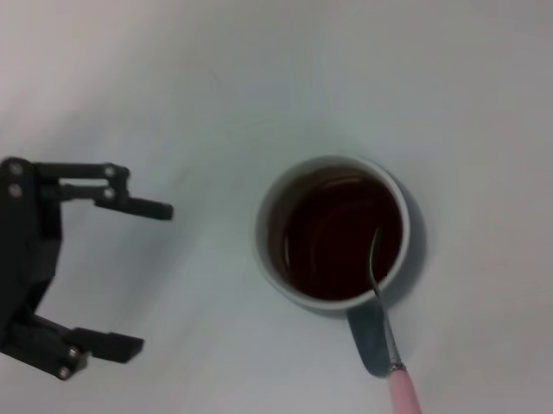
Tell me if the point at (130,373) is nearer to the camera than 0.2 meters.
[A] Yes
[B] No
B
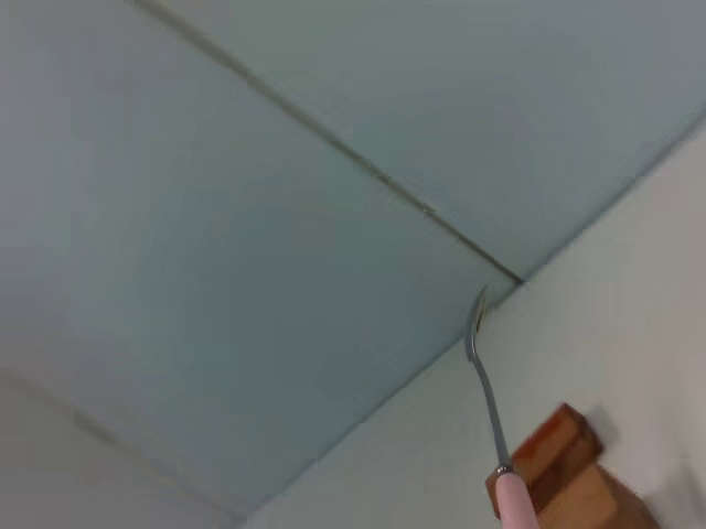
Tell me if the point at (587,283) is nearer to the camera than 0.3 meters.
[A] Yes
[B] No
B
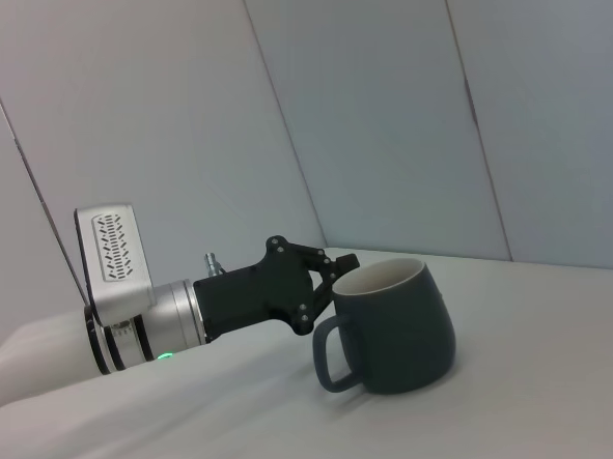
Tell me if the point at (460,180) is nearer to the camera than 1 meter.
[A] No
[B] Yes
B
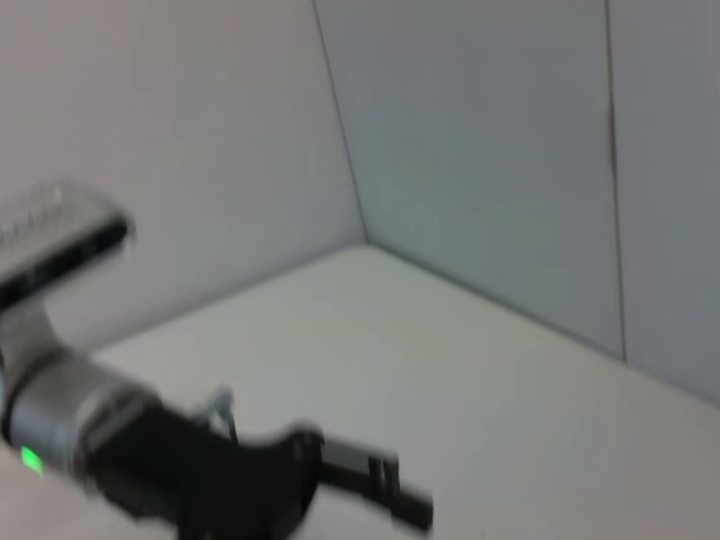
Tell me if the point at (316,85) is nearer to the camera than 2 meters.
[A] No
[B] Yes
B
